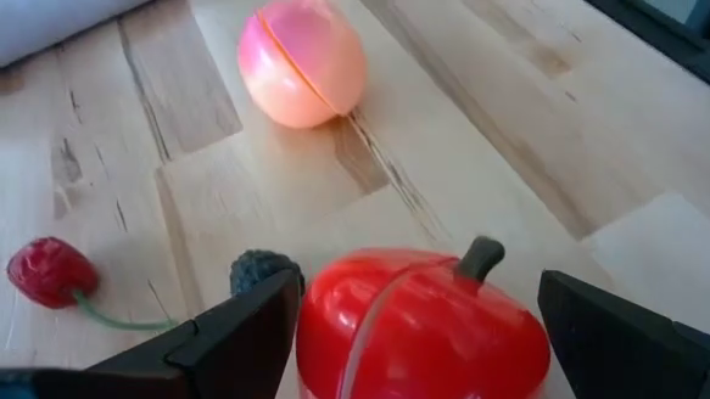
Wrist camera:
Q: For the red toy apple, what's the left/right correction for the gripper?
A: Left 0.6 centimeters
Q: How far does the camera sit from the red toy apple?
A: 7.6 centimeters
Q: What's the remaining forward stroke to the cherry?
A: 2.3 centimeters
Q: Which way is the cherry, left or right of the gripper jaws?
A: Left
